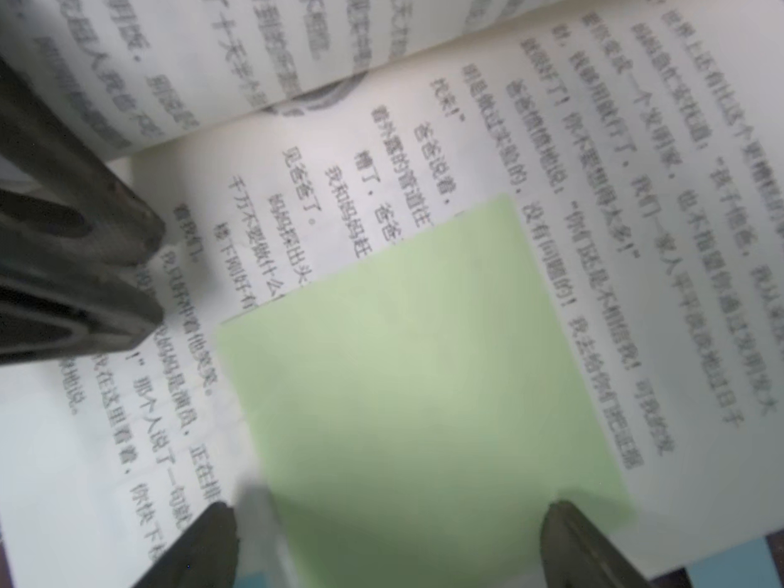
Reading the picture like a line of English text, which of the green sticky note or the book would you reach first?
(A) the book
(B) the green sticky note
B
With x counting up from the image's left edge, would assigning the book's x to the green sticky note by mistake give an x that is too small or too large?
(A) too small
(B) too large
B
